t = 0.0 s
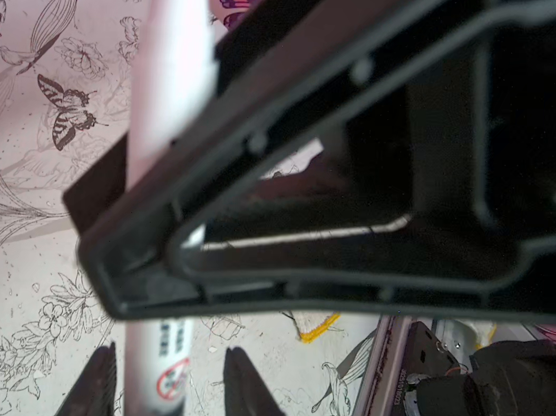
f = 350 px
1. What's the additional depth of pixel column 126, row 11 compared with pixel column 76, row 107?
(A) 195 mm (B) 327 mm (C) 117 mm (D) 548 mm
C
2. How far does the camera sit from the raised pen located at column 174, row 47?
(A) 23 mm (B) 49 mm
B
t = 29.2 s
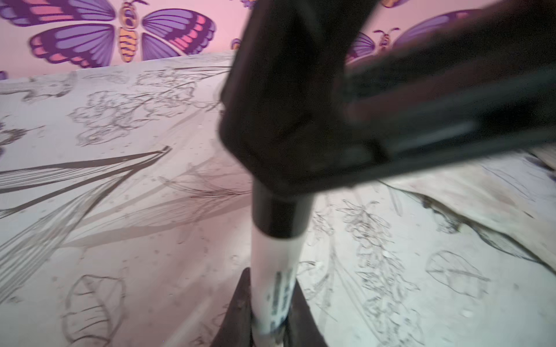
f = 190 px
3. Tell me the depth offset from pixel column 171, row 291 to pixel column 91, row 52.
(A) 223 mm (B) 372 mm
A
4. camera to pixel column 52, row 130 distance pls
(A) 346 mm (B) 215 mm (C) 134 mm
B
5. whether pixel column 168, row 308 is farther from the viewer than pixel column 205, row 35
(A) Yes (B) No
B
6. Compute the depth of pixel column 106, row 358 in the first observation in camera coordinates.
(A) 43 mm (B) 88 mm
B
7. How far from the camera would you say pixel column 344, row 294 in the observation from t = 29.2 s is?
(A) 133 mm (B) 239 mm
A
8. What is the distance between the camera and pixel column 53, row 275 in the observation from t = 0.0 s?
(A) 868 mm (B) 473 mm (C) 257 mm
C
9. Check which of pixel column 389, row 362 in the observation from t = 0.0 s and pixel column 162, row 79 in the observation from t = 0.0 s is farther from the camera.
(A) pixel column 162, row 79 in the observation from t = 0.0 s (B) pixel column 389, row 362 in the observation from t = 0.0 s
B
